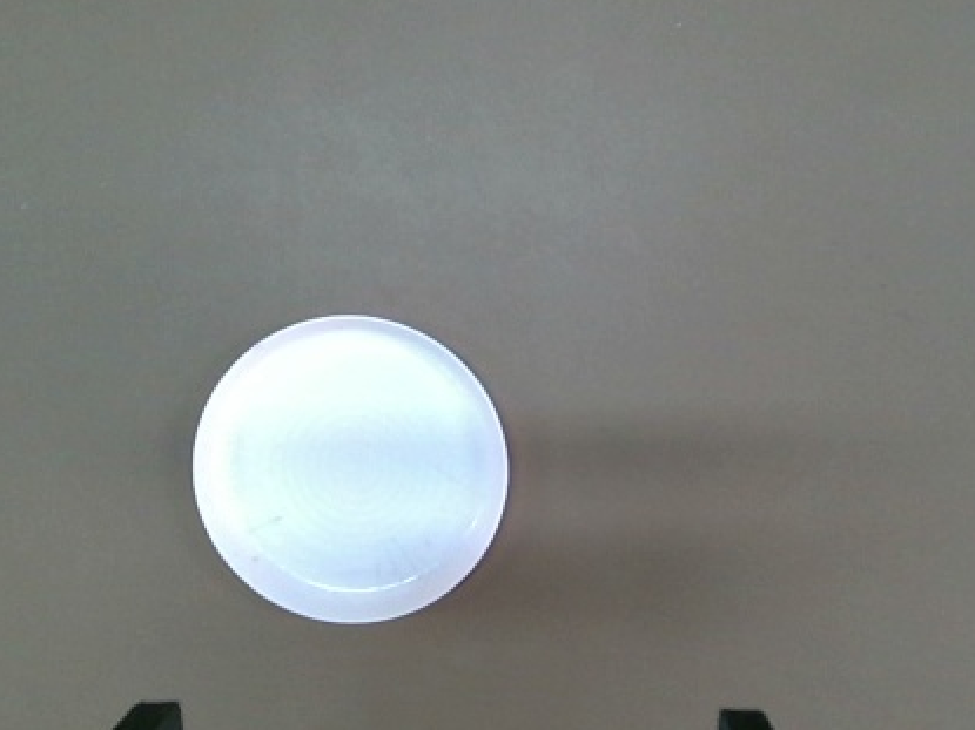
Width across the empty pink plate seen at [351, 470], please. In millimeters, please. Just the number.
186
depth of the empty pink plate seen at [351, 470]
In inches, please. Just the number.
21.6
